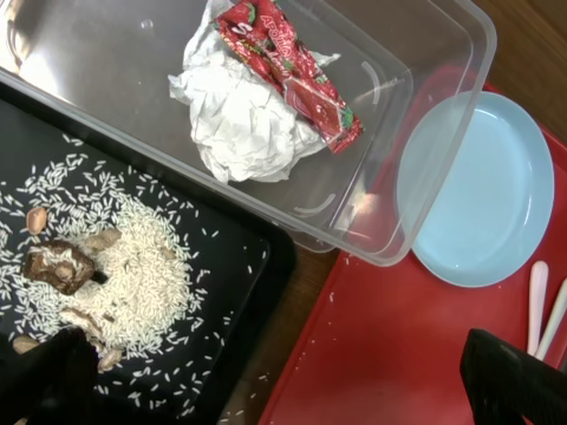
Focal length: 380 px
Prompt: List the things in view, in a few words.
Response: Rice, brown pieces, black tray, clear bin, crumpled tissue, red wrapper, blue plate, red tray, utensil handles

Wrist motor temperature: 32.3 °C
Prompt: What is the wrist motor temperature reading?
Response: 32.3 °C

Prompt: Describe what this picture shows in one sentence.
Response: A black tray with scattered rice and some brown pieces sits beside a clear plastic bin holding a crumpled white tissue and a red wrapper, with a light blue plate and pale utensil handles on a red tray to the right.

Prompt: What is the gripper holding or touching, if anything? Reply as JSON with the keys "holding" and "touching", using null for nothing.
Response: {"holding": null, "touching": null}

Prompt: If the jaws kept going straight ahead, would they pass within 20 mm of the red-and-white wrapper seen at 291,65? Write 1 for yes and 0 for no.
Response: 0

Prompt: From the tips of the fingers, how far forward along the approach axis is the red-and-white wrapper seen at 291,65? Report lengths in millimetres. Reply in plain English.
Response: Still 241 mm.

